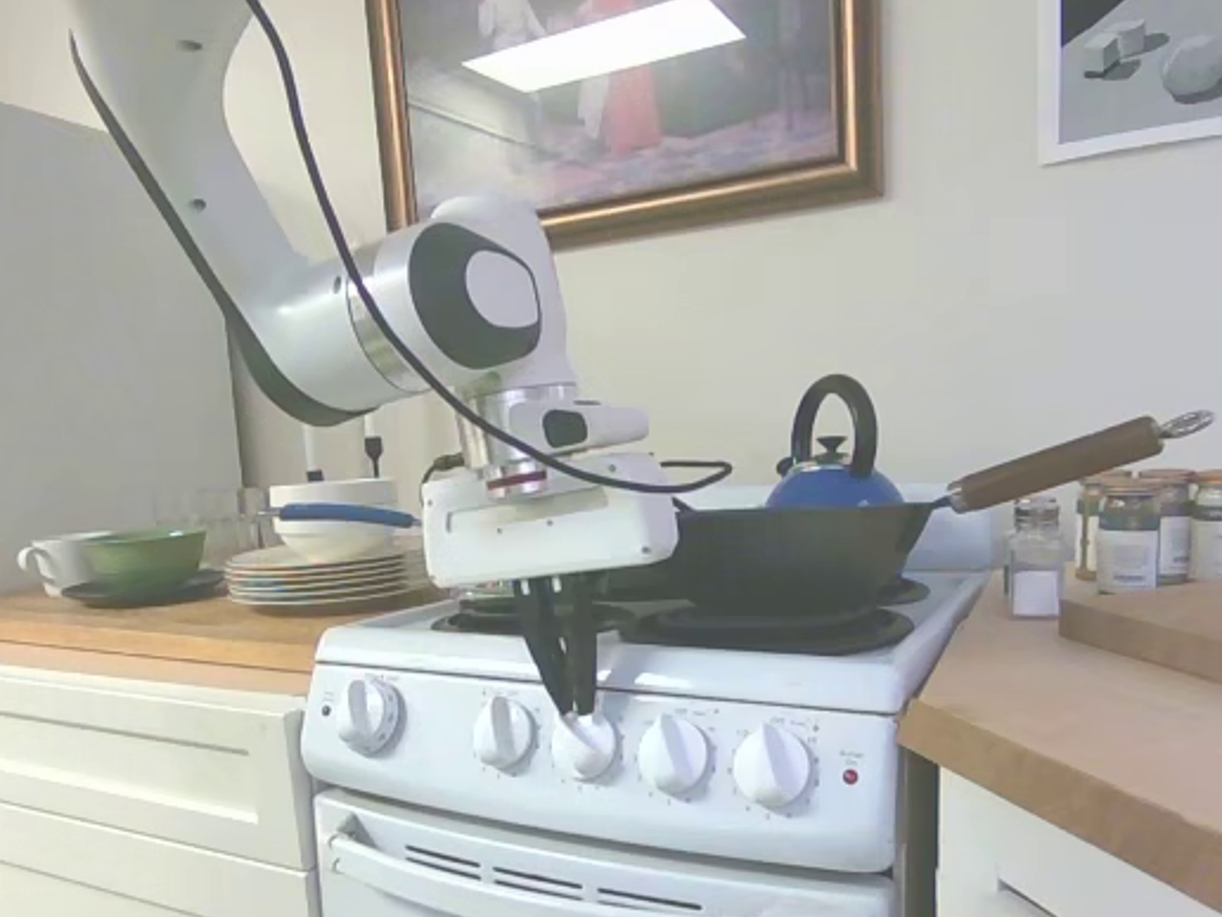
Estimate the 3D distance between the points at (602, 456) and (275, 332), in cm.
20.9
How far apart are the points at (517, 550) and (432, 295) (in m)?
0.195
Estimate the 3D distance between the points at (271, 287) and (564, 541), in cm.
23.8
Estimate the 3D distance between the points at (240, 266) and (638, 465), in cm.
26.3
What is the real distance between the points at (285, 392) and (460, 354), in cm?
12.5
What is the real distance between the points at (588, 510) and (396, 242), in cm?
19.9
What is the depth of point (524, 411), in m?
0.604
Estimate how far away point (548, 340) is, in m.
0.620
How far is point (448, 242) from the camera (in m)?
0.526
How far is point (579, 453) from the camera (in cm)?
60.0
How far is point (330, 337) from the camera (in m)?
0.547
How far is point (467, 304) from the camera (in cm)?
52.6
